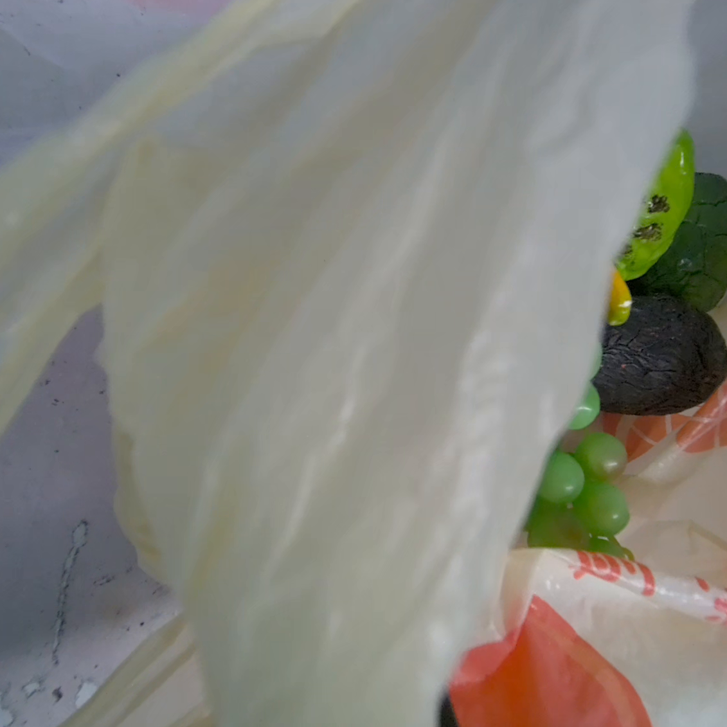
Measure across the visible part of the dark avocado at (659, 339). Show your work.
Actual size ≈ 4.4 cm
Endpoints: (658, 294), (662, 414)
Size in pixels = sqrt((662 - 658)^2 + (414 - 294)^2) = 120 px
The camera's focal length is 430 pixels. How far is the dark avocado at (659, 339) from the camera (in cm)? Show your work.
Depth = focal length * actual size / size in pixels = 430 * 4.4 / 120 = 15.8 cm
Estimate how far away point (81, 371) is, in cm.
15.8
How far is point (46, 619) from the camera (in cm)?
14.4
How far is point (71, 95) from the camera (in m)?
0.174
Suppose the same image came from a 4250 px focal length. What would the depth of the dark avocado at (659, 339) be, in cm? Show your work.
Depth = focal length * actual size / size in pixels = 4250 * 4.4 / 120 = 155.8 cm
